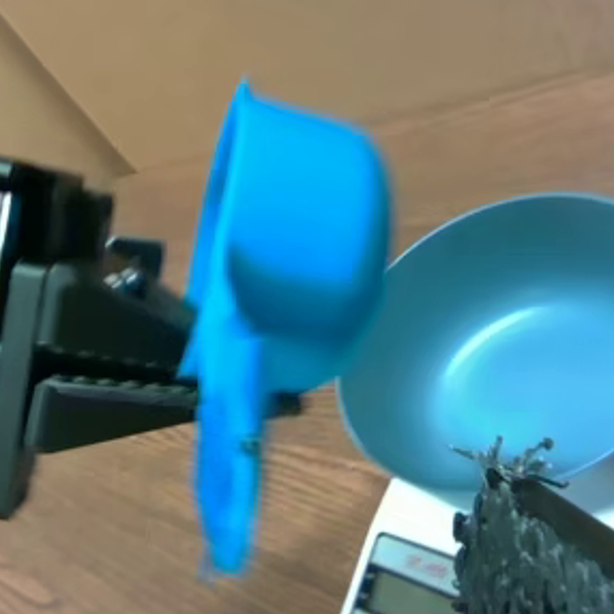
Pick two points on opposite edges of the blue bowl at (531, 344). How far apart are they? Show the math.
Physical span ≈ 13.0 cm
Opposite edges: (519, 451), (527, 198)
Apparent span = √((527 − 519)² + (451 − 198)²) = 253 px
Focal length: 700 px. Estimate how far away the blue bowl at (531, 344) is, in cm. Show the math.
Depth = focal length × physical span ÷ apparent span = 700 × 13.0 ÷ 253 = 36.0 cm
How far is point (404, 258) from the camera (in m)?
0.393
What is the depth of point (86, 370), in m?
0.186
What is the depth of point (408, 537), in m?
0.368
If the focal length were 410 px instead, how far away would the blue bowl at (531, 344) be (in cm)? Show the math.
Depth = focal length × physical span ÷ apparent span = 410 × 13.0 ÷ 253 = 21.1 cm
